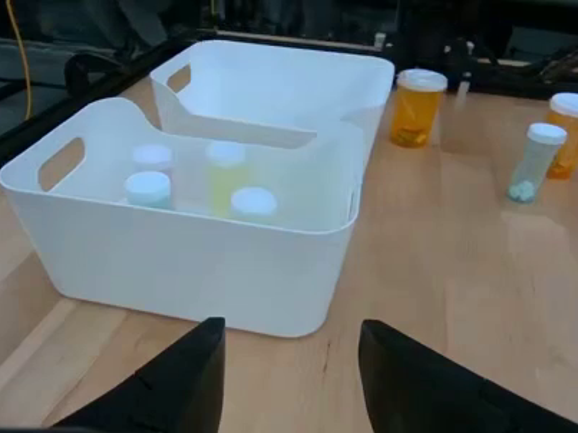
**how far till the fingertips are even with the yellowish bottle at <227, 155>**
That'd be 22.2 centimetres.

**Figure out the distance from the fingertips to the white cap at <574, 105>.**
My estimate: 42.4 centimetres.

**Relative to where the hand is now, is the yellowish bottle at <227, 155> left or right?**
Left, as far as I can tell.

**vertical gripper-frame offset to the yellowish bottle at <227, 155>?**
1.6 centimetres up.

